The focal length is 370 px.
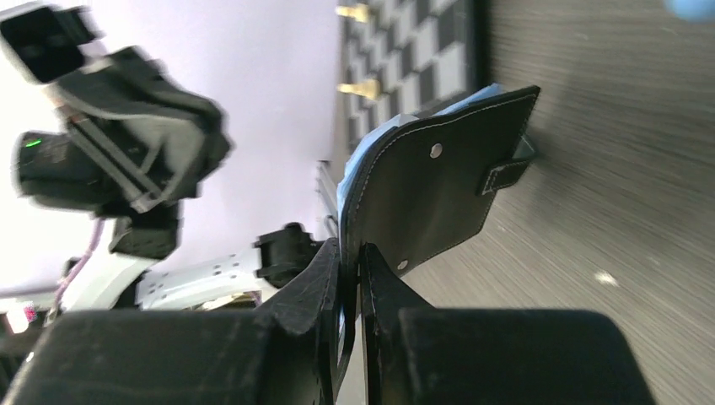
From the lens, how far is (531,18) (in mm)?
228

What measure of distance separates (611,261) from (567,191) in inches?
1.76

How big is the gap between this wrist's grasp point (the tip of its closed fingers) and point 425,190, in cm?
3.9

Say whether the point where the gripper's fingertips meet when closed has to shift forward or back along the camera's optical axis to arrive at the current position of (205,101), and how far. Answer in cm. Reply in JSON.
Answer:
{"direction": "forward", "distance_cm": 6.0}

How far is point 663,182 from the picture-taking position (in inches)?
6.36

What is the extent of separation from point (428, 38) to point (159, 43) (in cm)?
53.2

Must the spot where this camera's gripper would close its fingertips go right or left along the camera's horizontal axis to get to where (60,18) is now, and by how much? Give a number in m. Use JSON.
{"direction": "left", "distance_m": 0.201}

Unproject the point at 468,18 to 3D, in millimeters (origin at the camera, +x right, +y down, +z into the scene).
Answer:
(77, -132, 258)

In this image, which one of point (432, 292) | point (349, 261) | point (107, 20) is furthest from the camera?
point (107, 20)

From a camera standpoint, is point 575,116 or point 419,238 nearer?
point 419,238

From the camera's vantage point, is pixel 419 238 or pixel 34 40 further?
pixel 34 40

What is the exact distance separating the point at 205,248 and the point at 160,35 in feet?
1.489

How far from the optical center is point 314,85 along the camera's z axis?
73.7 cm

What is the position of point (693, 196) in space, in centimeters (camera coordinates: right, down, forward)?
(14.0, -0.3, 15.1)

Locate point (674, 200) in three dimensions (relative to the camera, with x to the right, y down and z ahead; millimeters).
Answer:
(138, -2, 158)

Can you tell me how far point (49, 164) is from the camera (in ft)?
0.935

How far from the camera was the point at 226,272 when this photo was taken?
1.713 ft

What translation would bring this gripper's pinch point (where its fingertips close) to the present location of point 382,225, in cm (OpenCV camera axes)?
(1.2, -0.8, -0.3)

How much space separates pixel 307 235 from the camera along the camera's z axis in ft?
1.821

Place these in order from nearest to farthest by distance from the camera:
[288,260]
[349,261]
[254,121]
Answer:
[349,261], [288,260], [254,121]

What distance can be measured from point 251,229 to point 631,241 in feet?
2.573

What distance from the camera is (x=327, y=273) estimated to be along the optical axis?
102 millimetres

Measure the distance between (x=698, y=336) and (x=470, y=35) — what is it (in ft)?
0.703

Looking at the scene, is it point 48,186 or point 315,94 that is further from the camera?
point 315,94

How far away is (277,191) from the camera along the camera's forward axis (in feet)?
2.721

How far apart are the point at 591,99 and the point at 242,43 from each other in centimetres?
62.6

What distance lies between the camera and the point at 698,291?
5.96 inches
